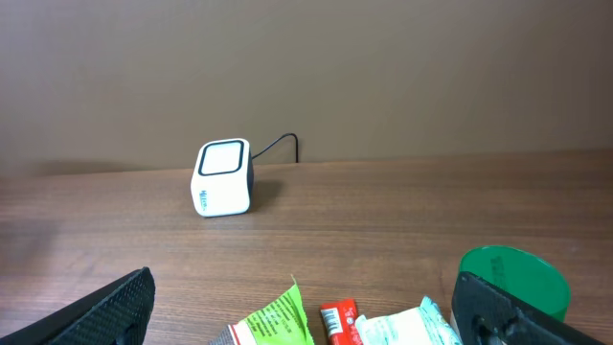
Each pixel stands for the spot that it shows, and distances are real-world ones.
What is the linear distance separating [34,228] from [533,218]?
778 mm

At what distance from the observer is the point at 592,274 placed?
1.018ft

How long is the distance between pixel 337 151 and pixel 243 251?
12.01 inches

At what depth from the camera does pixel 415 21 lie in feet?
1.654

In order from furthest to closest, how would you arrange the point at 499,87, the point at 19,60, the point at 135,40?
1. the point at 19,60
2. the point at 135,40
3. the point at 499,87

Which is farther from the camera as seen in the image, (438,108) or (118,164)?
(118,164)

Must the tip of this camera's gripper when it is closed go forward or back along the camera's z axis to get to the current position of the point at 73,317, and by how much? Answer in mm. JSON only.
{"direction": "back", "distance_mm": 31}

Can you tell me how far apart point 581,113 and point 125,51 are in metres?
0.840

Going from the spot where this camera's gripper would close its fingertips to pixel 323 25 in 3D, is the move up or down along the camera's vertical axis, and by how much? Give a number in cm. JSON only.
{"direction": "up", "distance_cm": 28.3}

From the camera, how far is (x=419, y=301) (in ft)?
1.006

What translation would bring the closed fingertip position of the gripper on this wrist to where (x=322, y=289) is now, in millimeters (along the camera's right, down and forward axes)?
(20, 93, 240)

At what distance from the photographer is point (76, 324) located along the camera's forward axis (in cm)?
6.3

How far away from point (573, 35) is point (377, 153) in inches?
13.96

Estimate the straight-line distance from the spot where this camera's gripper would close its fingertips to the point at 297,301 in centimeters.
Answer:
21.6

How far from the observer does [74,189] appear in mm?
674

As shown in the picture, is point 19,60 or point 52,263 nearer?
point 52,263

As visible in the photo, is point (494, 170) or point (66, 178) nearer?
point (494, 170)

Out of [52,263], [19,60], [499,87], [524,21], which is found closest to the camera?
[52,263]

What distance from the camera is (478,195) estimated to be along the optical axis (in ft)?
1.512

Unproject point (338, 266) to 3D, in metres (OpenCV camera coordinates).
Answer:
(0.041, 0.111, 0.364)

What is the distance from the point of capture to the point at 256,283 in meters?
0.356

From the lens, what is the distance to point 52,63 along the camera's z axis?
634mm

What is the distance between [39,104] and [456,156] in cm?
89.3

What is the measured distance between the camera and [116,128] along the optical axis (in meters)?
0.687

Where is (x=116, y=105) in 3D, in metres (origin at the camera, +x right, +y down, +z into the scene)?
(-0.400, -0.141, 0.659)

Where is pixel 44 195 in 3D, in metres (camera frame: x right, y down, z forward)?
(-0.557, 0.050, 0.661)

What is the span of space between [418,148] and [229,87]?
38.5 cm
